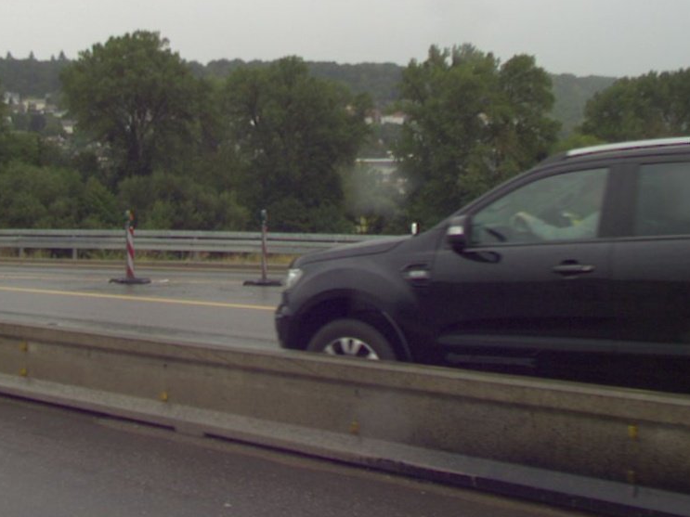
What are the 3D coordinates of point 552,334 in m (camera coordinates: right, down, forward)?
(1.14, 0.41, 5.57)

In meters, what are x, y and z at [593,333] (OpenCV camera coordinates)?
(1.32, 0.39, 5.37)

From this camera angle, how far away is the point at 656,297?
5234mm

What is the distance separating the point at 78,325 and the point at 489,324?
300 inches

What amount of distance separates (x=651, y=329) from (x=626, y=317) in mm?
141

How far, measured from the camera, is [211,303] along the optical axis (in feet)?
50.2

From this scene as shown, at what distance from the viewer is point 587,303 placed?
541 centimetres

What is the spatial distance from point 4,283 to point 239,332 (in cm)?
1115

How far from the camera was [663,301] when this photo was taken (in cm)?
521

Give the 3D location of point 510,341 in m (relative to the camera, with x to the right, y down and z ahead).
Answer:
(1.02, 0.50, 6.19)

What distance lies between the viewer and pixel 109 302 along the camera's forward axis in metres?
15.6

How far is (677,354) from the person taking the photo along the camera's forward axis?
17.0 ft

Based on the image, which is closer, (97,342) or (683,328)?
(683,328)

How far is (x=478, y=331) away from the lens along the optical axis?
19.9 ft

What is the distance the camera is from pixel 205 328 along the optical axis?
11875 mm

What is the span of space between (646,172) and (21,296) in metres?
13.8

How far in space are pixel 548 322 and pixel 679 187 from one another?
1.03m

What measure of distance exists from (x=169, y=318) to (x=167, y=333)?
5.23 ft

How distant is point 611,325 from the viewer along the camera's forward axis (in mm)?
5313
